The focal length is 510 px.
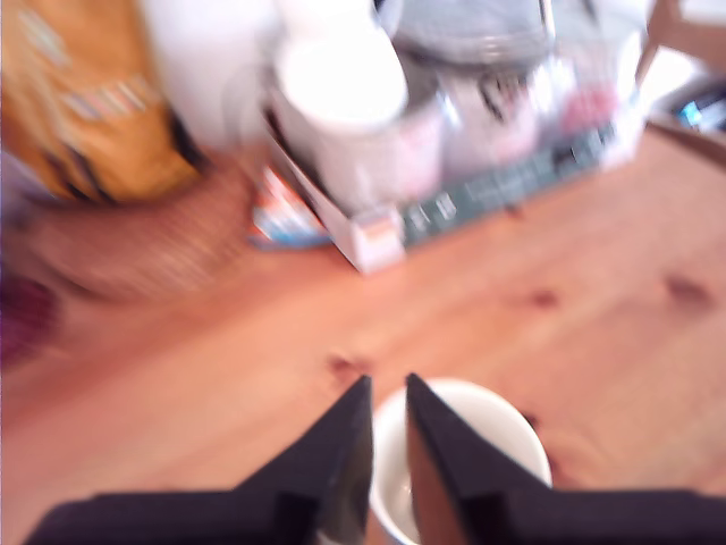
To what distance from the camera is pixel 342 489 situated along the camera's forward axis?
90mm

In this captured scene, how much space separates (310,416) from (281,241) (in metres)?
0.152

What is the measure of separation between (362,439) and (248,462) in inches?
8.50

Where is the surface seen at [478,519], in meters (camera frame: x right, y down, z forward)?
(0.014, 0.032, 0.067)

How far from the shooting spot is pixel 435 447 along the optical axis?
0.301 ft

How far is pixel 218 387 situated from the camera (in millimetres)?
333

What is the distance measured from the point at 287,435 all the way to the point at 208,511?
0.265m

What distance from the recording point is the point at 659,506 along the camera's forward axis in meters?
0.054

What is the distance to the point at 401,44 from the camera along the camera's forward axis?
342 mm

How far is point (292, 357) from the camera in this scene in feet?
1.132

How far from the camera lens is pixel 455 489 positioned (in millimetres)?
79

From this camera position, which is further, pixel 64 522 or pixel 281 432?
pixel 281 432

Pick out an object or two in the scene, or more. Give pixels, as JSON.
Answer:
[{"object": "cup", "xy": [488, 437]}]

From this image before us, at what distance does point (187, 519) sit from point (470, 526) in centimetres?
3.8

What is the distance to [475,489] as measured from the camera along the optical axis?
0.255 ft

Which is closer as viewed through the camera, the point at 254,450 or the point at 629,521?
the point at 629,521

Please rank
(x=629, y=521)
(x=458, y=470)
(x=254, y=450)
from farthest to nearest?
1. (x=254, y=450)
2. (x=458, y=470)
3. (x=629, y=521)

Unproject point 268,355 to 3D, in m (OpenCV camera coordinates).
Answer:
(-0.067, 0.058, 0.347)
